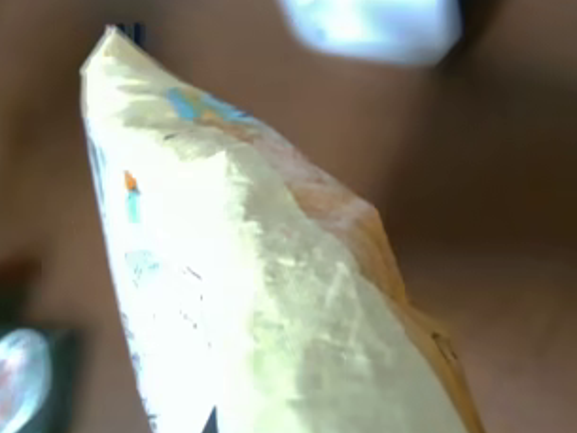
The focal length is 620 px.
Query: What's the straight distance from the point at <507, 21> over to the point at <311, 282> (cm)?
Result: Roughly 28.3 centimeters.
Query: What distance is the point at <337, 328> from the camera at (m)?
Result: Roughly 0.074 meters.
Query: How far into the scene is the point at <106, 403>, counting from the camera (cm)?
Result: It's roughly 35.4 centimeters from the lens.
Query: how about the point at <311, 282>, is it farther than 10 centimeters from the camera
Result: No
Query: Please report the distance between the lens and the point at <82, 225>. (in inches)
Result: The depth is 15.9 inches.
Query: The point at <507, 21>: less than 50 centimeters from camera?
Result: Yes
